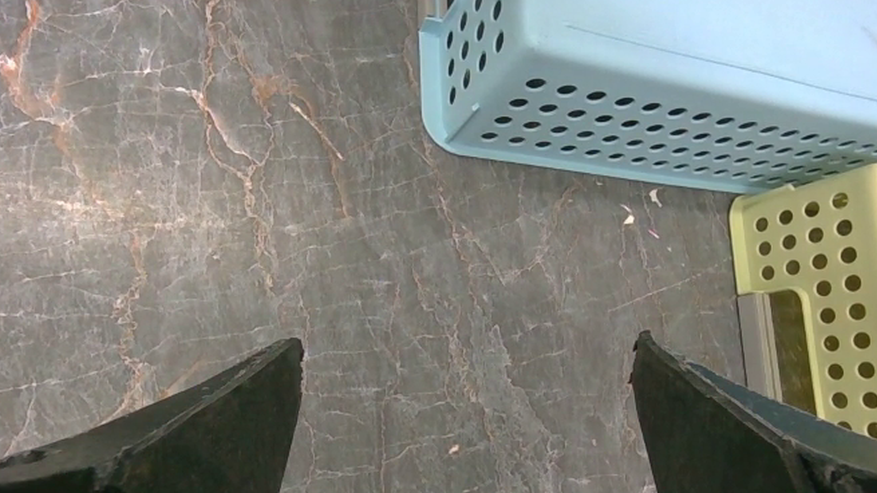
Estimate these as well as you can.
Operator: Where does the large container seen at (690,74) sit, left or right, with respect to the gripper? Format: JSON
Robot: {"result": "right"}
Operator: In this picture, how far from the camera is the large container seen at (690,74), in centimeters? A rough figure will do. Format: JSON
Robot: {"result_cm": 24}
